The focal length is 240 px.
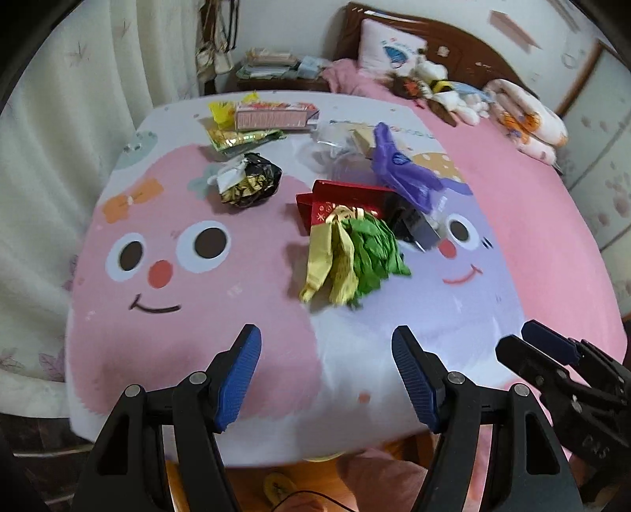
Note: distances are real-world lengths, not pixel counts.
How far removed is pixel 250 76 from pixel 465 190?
3.695 feet

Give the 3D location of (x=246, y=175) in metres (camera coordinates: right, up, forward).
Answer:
(-0.093, 0.110, 0.265)

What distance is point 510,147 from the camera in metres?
1.032

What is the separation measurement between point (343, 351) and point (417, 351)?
0.161 m

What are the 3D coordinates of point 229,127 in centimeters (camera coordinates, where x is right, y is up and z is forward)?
(-17.7, 25.9, 37.1)

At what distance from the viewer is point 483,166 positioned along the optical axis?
0.763 m

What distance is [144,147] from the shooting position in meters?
0.335

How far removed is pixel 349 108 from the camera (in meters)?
0.472

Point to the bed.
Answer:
[552, 243]

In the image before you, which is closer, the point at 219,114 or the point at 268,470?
the point at 219,114

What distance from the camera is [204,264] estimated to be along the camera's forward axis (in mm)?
258

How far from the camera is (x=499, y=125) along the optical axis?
1164 millimetres

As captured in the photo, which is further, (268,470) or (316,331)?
(268,470)

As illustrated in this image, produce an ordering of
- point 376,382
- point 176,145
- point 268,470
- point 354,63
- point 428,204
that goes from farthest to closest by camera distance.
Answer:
point 354,63 → point 268,470 → point 176,145 → point 428,204 → point 376,382

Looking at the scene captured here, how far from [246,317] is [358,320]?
11.9 centimetres

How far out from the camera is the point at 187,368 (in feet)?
0.674

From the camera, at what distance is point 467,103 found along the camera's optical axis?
1049mm

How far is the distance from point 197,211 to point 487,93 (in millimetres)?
1971
